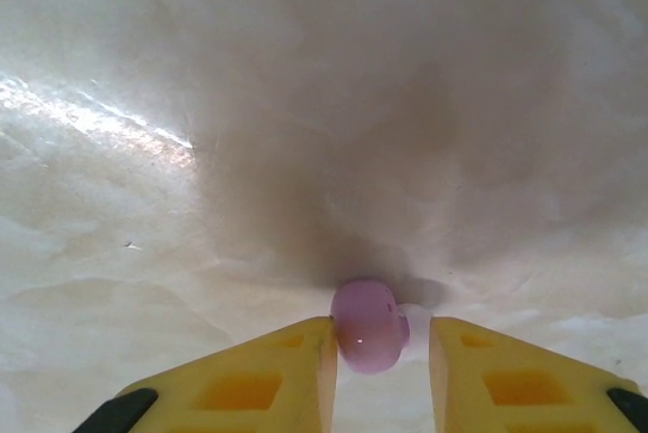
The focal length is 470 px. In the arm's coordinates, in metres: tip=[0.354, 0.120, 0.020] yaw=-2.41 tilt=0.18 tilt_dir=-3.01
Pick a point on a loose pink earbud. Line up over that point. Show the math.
Loose pink earbud: at (369, 325)
Going straight down, the gripper lands at: (383, 335)
Gap right in the picture ≈ -0.002 m
Gap up in the picture ≈ 0.002 m
Picture right, in the arm's axes = (cos(yaw), sin(yaw)) = (cos(-2.41), sin(-2.41)) = (-0.744, -0.668)
Picture up, in the arm's axes = (-sin(yaw), cos(yaw)) = (0.668, -0.744)
Move = gap right · picture right + gap up · picture up = -0.002 · (-0.744, -0.668) + 0.002 · (0.668, -0.744) = (0.003, 0.000) m
Target = tip + move = (0.354, 0.120) + (0.003, 0.000) = (0.357, 0.120) m
Length of the move = √(0.003² + 0.000²) = 0.003 m
Lined up before the move (within 0.02 m)? 0.003 < 0.02, so yes
